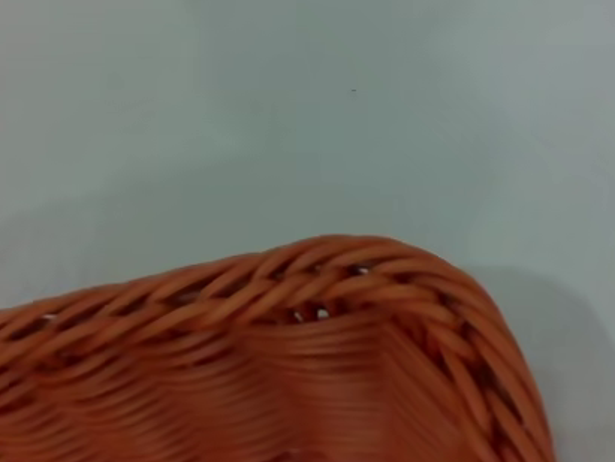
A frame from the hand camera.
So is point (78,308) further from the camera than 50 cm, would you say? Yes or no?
no
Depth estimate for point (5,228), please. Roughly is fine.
~31 cm
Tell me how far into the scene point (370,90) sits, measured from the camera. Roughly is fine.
~31 cm
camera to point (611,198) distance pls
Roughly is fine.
~29 cm
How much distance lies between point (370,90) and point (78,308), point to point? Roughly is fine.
~15 cm
